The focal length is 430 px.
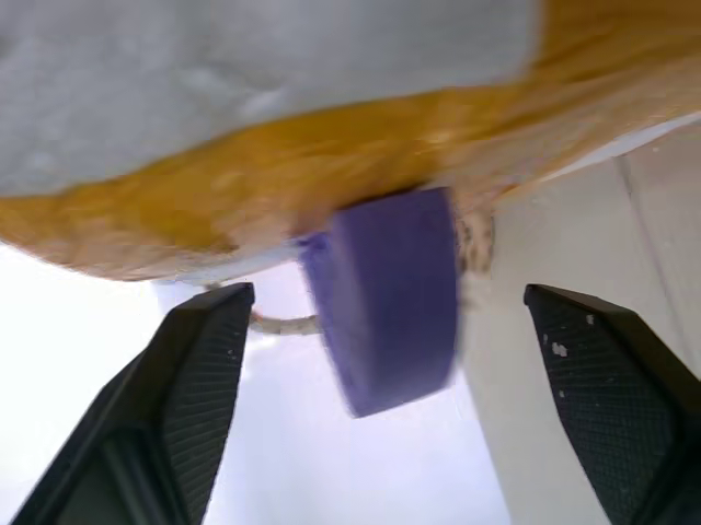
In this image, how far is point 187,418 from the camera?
0.217 feet

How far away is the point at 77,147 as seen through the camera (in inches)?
2.07

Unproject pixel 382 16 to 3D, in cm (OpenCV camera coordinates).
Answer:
(0.4, -2.8, 4.9)

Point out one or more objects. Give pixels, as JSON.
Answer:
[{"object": "purple handle", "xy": [383, 295]}]

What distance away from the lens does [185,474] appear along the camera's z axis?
65mm

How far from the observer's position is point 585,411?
80 millimetres

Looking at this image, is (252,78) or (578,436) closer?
(252,78)

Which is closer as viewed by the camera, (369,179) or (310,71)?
(310,71)

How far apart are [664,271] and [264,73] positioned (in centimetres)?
24.6

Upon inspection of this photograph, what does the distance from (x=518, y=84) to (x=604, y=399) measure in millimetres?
55

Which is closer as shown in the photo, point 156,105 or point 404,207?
point 156,105

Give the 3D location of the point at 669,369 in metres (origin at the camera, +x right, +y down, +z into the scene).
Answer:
(0.049, 0.016, 0.065)

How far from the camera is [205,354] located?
73 mm

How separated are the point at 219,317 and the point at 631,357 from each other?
0.229 ft

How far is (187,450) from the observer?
66 millimetres

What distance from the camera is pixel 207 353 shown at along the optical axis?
7.4cm

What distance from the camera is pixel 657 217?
0.705ft

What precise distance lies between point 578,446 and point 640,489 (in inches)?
0.68
